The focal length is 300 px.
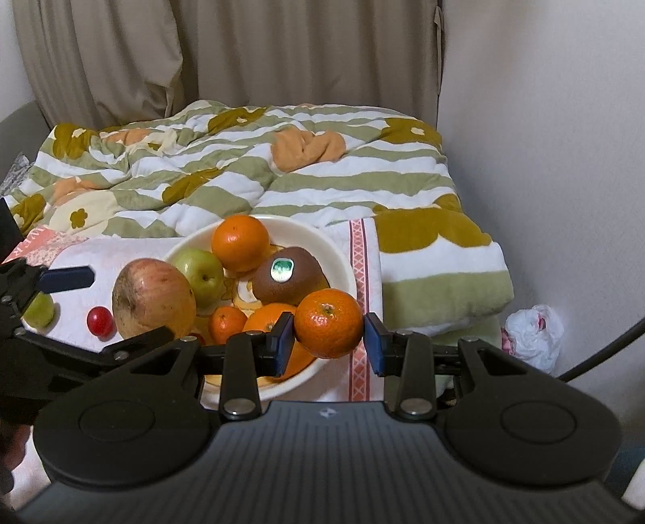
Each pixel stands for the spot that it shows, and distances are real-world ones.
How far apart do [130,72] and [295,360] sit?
1.504m

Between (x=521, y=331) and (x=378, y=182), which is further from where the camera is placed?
(x=378, y=182)

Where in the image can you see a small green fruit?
(40,312)

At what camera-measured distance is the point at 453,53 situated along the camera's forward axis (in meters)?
0.875

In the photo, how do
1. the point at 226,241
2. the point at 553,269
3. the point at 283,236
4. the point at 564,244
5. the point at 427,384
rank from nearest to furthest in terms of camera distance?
the point at 427,384 → the point at 226,241 → the point at 283,236 → the point at 564,244 → the point at 553,269

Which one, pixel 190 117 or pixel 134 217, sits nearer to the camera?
pixel 134 217

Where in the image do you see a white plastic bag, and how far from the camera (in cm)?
(531, 338), 50.0 cm

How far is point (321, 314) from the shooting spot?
13.0 cm

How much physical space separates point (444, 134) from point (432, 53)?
0.348 m

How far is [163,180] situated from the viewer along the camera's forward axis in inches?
30.39

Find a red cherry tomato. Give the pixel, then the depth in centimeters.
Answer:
[99, 320], 23.9 centimeters

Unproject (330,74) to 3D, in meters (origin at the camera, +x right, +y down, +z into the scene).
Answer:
(0.018, -0.774, 1.189)

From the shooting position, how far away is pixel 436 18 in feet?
2.814

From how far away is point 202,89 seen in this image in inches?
47.04

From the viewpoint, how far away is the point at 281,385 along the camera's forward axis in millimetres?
193

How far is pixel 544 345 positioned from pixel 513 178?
16.98 inches

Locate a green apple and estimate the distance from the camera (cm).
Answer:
[203,274], 24.7 cm

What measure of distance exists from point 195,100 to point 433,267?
53.27 inches

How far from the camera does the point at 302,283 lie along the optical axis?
0.827 feet

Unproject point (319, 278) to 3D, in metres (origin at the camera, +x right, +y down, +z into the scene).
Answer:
(-0.006, 0.027, 0.263)

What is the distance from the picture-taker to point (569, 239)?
46.6 cm

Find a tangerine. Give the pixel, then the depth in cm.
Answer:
(329, 322), 12.9 cm

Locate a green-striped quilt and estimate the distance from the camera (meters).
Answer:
[281,169], 0.795 meters
